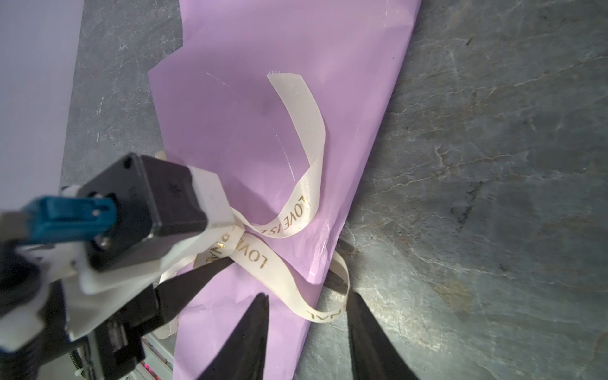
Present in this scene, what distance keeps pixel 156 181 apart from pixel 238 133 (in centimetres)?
12.6

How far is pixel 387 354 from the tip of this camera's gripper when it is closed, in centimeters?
4.2

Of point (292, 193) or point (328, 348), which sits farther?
point (328, 348)

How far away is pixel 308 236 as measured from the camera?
0.165m

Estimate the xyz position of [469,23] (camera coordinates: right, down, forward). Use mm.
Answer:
(115, -106, 151)

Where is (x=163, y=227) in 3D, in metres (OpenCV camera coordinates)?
(-0.055, 0.016, 0.082)

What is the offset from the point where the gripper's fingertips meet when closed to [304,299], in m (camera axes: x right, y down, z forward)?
(-0.001, 0.034, 0.070)

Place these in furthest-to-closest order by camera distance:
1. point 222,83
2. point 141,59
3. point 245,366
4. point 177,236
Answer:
point 141,59 → point 222,83 → point 177,236 → point 245,366

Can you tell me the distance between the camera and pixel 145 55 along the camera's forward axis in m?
0.342

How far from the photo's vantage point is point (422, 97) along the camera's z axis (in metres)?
0.162

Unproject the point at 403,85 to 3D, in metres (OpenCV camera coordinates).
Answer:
(0.076, -0.072, 0.168)

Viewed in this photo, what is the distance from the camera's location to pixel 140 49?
1.150 feet

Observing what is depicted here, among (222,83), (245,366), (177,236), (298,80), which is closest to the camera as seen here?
(245,366)

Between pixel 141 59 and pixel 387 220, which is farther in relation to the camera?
pixel 141 59

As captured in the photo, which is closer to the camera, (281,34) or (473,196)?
(473,196)

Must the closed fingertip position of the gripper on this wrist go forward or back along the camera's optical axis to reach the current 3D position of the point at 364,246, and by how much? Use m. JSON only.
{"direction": "forward", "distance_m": 0.081}

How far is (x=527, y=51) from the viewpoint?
0.447 feet

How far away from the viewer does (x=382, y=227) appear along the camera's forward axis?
0.558 feet

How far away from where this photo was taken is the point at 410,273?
160 millimetres

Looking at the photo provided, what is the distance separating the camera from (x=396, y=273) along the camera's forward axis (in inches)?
6.46

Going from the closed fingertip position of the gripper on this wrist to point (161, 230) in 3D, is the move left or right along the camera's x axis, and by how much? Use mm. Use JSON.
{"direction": "left", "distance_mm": 55}

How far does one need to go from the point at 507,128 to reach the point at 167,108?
1.014 ft

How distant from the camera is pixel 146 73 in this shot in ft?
1.115

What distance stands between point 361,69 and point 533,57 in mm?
106

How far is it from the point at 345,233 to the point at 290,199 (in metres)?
0.057

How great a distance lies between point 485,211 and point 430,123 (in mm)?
67

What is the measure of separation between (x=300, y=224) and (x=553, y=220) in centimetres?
15.6
